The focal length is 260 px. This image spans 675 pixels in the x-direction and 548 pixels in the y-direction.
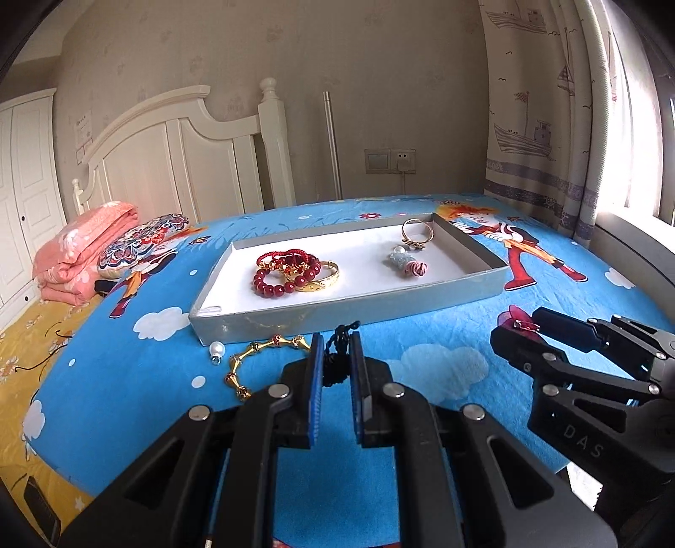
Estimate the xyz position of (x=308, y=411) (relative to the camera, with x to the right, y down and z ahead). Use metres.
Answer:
(-0.008, 0.038, 0.067)

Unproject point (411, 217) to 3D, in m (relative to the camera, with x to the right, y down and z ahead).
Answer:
(0.106, -0.085, 0.353)

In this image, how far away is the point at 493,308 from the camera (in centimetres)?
21.2

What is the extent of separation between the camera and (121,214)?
2.897ft

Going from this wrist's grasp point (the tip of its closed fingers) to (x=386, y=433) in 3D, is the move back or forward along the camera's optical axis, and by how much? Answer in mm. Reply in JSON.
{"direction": "back", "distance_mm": 70}

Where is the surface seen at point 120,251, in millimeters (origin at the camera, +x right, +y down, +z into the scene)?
(-658, -80, 586)

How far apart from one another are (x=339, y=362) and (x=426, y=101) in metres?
0.925

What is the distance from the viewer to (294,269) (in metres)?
0.284

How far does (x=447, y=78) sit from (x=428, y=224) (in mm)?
719

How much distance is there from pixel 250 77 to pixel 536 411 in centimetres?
109.7

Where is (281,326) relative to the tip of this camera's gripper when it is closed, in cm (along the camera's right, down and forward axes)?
(-4.4, 0.5, 7.4)

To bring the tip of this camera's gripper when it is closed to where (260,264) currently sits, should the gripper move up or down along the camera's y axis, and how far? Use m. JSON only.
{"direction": "up", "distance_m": 0.051}

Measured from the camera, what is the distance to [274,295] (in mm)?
265

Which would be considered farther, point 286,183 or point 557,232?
point 286,183

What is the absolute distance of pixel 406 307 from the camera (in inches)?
8.31

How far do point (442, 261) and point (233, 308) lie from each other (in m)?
0.239

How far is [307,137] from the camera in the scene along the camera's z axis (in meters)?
0.823

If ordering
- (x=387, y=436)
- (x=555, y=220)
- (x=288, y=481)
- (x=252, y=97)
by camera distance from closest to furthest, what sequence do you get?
1. (x=387, y=436)
2. (x=288, y=481)
3. (x=555, y=220)
4. (x=252, y=97)

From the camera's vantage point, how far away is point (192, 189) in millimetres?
917

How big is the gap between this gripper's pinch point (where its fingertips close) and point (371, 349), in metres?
0.069

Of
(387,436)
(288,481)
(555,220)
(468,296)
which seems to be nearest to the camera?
(387,436)

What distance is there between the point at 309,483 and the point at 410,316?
0.157 meters

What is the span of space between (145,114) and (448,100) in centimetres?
123.7

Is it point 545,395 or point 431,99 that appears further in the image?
point 431,99

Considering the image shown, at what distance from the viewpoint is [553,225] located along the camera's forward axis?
1.499ft

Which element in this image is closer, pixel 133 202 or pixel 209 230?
pixel 209 230

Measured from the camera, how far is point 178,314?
0.836 ft
